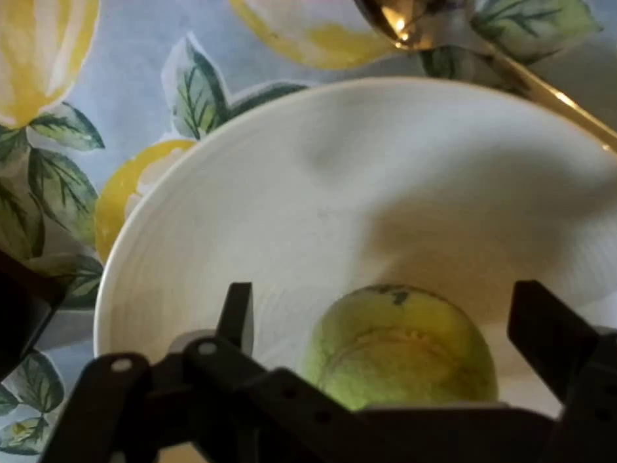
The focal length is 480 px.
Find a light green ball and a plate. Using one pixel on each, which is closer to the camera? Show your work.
Light green ball: at (397, 351), depth ~ 13.8 cm
Plate: at (417, 182), depth ~ 16.6 cm
Compare the depths: 13.8 < 16.6
Answer: light green ball
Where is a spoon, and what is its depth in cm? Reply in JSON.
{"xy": [423, 25], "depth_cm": 14.3}
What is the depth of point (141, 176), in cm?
18.3
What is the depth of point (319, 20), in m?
0.159
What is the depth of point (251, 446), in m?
0.098
